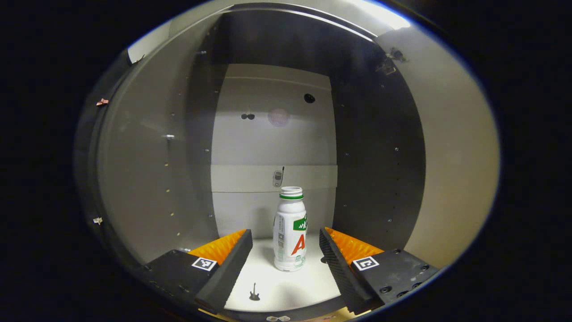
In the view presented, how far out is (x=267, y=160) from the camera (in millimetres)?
367

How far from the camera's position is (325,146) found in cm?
41.0

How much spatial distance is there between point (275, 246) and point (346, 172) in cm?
28.1

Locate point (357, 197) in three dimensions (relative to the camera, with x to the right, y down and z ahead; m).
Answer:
(0.186, 0.098, 0.322)

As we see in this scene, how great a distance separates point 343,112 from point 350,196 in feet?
0.89

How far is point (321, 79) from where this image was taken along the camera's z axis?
0.42 metres

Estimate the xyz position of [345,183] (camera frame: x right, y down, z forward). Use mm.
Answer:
(171, 64, 376)

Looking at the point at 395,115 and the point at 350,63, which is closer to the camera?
the point at 395,115

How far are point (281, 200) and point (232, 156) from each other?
7.74 inches

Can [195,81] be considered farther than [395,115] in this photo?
No

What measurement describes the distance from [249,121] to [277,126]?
7.7 cm

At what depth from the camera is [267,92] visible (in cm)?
37.5

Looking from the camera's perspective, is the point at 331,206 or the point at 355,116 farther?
the point at 331,206

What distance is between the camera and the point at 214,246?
0.09 meters

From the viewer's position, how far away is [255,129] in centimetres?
36.3

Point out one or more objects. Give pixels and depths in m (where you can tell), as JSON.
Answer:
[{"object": "cabinet", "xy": [156, 170]}, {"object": "bottle", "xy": [290, 237], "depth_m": 0.206}]

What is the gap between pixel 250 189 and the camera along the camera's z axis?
0.35 m

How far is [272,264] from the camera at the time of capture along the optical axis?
0.24 metres
